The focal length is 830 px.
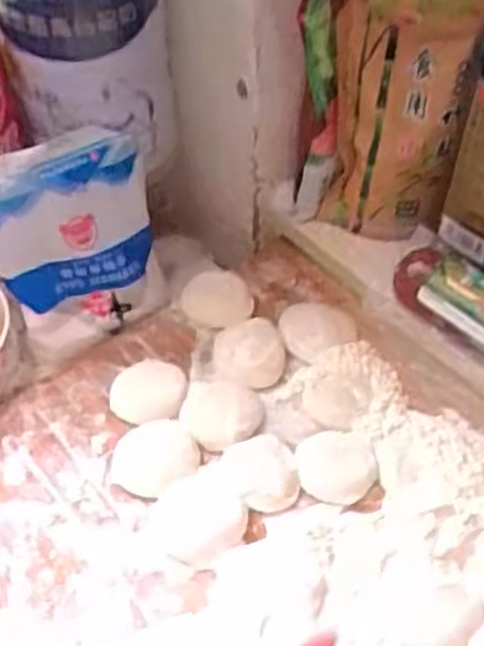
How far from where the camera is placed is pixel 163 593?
0.437 metres

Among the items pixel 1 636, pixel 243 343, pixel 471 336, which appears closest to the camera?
pixel 1 636

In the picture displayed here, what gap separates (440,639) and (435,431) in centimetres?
12.1

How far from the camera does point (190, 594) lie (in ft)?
1.431

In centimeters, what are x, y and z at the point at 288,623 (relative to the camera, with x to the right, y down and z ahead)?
(2.3, 15.2, 41.1)

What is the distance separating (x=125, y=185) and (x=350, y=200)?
150 mm

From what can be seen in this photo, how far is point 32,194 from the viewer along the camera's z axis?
47.9 centimetres

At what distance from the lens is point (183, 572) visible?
0.442 metres

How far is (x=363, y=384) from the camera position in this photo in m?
0.505

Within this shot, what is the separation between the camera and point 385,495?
0.467 m

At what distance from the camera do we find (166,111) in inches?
20.49

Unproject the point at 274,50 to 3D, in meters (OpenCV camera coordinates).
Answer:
(0.020, -0.164, 0.508)

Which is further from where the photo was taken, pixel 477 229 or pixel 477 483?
pixel 477 229

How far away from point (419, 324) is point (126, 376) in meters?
0.187

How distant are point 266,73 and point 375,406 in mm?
216

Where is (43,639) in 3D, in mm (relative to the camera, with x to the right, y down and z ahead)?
(-103, 165, 425)

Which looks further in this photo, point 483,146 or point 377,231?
point 377,231

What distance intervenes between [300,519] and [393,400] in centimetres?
9.6

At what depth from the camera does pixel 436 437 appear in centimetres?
47.7

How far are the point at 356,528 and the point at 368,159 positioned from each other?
0.229 metres

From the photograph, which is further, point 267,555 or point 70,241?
point 70,241

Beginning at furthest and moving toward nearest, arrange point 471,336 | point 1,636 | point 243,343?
point 243,343 > point 471,336 > point 1,636

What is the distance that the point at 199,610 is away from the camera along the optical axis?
430mm
